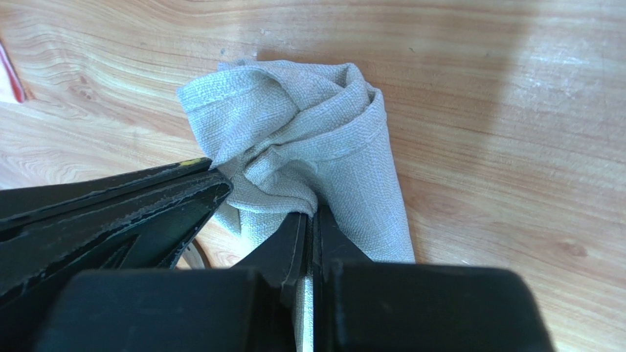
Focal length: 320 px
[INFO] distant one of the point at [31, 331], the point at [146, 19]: the point at [146, 19]
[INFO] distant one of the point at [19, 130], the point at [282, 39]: the point at [19, 130]
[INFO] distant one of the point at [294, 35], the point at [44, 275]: the point at [294, 35]
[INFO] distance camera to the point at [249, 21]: 13 centimeters
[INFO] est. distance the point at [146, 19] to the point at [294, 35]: 9 centimeters
